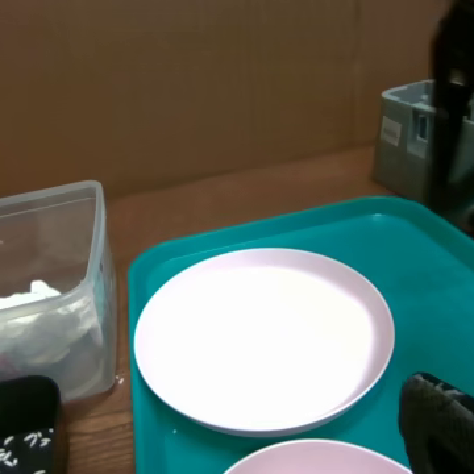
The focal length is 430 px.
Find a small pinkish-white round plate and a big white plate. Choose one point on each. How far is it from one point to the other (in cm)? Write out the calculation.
Small pinkish-white round plate: pixel (311, 454), depth ≈ 20.0 cm
Big white plate: pixel (265, 331), depth ≈ 33.2 cm
Gap in the image plane ≈ 3.0 cm
Depth gap = 33.2 - 20.0 = 13.2 cm
Distance = √(gap in the image plane² + depth gap²) = √(3.0² + 13.2²) = 13.5 cm
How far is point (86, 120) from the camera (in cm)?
56.3
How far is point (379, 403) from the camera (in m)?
0.266
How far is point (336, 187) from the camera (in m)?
0.533
